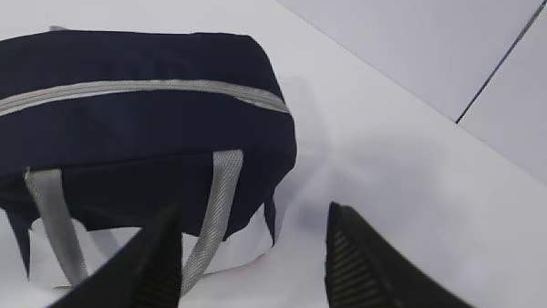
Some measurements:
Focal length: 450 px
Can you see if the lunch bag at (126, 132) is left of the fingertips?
yes
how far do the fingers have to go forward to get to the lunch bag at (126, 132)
0.156 metres
